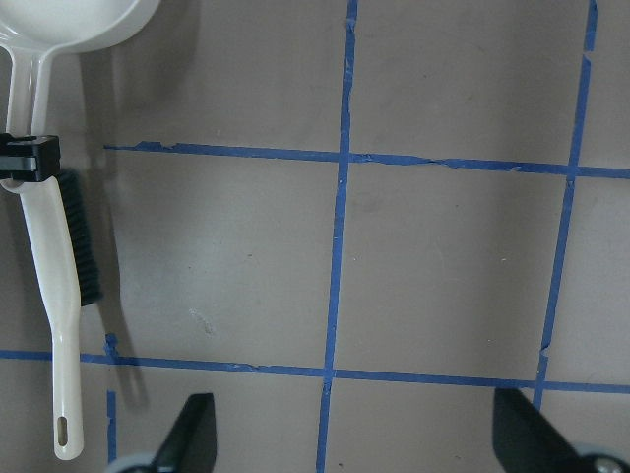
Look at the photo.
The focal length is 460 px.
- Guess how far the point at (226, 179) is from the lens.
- ~48.0 cm
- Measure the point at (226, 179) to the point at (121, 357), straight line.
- ~23.5 cm
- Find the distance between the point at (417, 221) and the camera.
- ~48.4 cm
